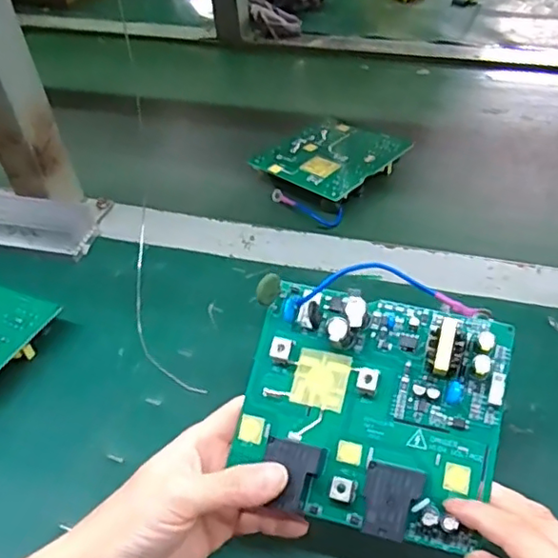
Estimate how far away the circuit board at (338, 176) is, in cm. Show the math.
Edges: (249, 164), (412, 141)
Physical size: about 16.8 cm
Size in pixels = sqrt((412 - 249)^2 + (164 - 141)^2) = 165 px
Focal length: about 580 px
Distance from the camera = focal length * physical size / size in pixels = 580 * 16.8 / 165 = 59.1 cm
